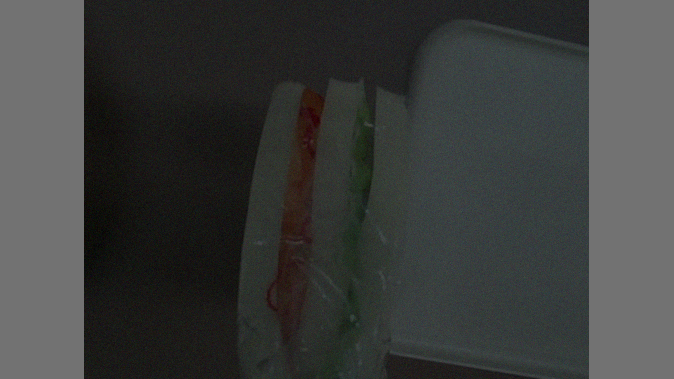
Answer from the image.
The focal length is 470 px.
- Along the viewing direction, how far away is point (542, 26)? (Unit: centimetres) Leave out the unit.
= 32.9
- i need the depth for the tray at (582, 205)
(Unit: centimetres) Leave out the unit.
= 34.7
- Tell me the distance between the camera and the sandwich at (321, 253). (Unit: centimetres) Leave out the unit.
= 12.9
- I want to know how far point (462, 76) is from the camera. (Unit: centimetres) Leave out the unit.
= 33.7
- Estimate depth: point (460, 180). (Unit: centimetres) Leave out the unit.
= 35.1
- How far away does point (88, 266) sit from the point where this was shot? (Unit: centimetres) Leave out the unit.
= 39.6
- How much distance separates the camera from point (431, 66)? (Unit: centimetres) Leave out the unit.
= 33.8
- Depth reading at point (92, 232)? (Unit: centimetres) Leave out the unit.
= 38.9
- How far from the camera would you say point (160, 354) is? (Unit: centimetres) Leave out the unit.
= 41.2
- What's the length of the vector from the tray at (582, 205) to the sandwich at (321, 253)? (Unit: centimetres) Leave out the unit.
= 29.2
